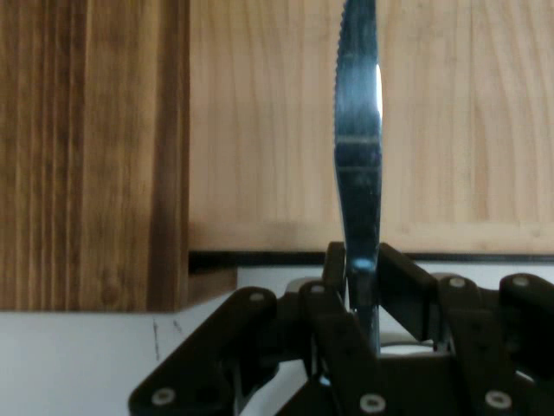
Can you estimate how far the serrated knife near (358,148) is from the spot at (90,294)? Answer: Measured point to point, the spot at (90,294) and the serrated knife near (358,148) are 163 millimeters apart.
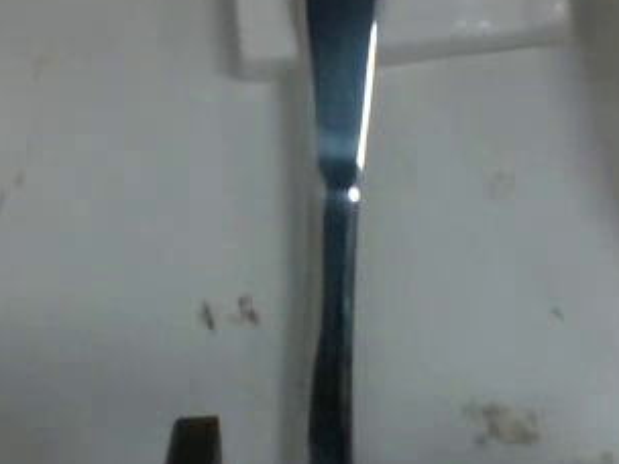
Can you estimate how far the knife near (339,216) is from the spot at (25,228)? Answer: Measured point to point, the spot at (25,228) and the knife near (339,216) are 73 millimeters apart.
